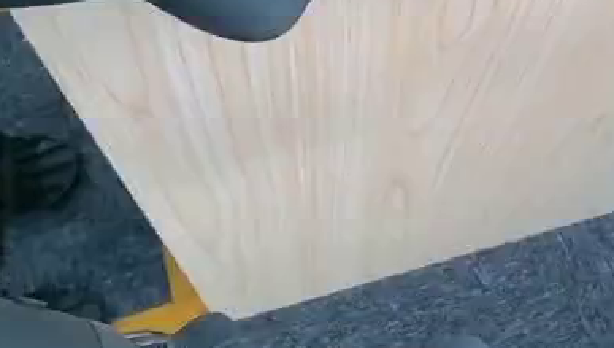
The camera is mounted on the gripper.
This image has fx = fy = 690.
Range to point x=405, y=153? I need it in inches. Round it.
18 in
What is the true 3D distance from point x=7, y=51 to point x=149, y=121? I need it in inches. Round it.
25 in
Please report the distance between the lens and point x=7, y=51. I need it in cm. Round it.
88 cm
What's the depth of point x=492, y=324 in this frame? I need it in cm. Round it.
73 cm
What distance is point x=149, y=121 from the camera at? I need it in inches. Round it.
13 in
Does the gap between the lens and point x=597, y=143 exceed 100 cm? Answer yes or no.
no
